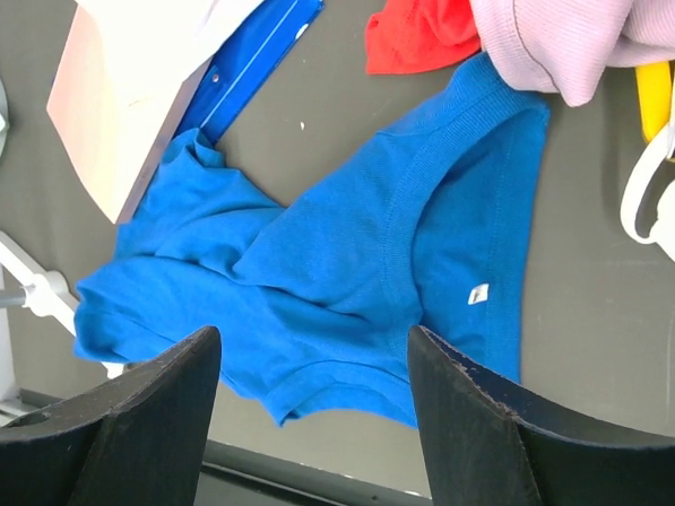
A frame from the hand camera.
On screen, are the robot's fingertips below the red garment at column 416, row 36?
Yes.
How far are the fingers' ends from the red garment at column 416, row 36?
248 millimetres.
